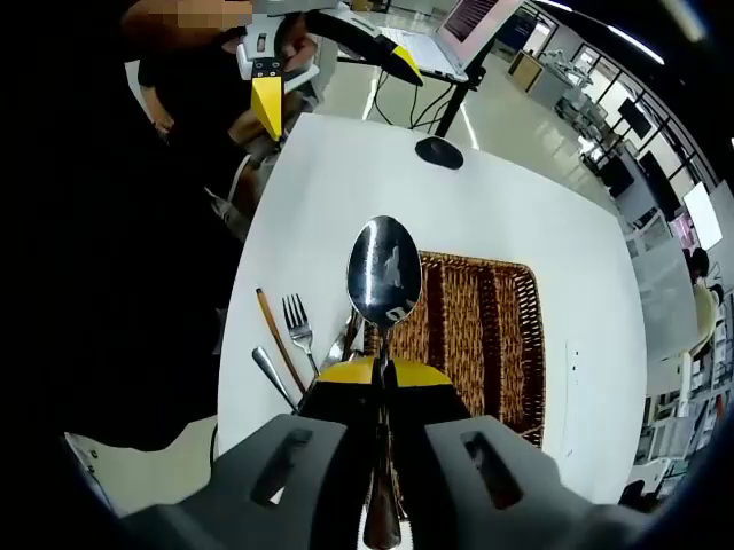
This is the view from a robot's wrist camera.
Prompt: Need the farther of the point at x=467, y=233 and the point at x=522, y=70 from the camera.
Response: The point at x=522, y=70 is farther.

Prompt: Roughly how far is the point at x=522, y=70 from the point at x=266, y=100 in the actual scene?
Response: It comes to 208.0 inches.

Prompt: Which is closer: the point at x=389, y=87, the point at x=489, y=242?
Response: The nearer one is the point at x=489, y=242.

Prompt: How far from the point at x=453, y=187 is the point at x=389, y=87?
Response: I get 91.2 inches.

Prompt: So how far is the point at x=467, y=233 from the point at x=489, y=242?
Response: roughly 1.8 inches

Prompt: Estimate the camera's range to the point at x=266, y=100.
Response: Looks like 4.8 inches.

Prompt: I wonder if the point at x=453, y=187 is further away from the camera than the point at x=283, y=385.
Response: yes

